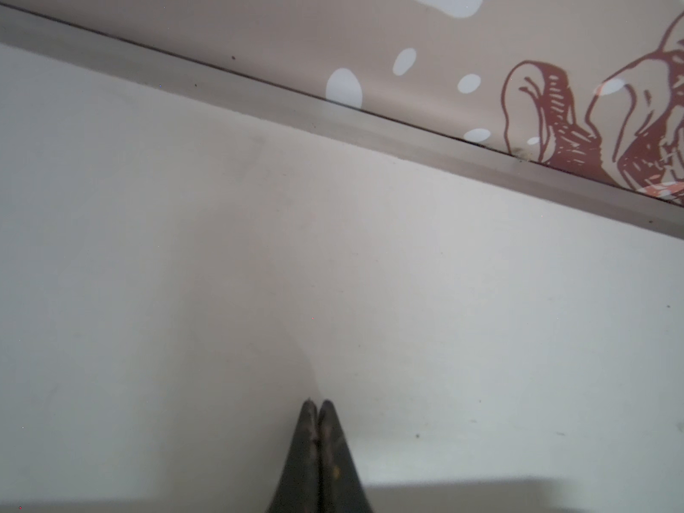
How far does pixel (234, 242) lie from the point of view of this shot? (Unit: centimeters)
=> about 10.0 cm
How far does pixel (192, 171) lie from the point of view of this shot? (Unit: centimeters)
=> about 10.0 cm
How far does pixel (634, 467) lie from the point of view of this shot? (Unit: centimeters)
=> about 13.2 cm
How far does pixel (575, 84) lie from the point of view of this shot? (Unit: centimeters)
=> about 13.0 cm
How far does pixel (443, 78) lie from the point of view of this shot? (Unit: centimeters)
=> about 13.1 cm
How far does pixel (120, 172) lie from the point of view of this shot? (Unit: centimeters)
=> about 9.3 cm
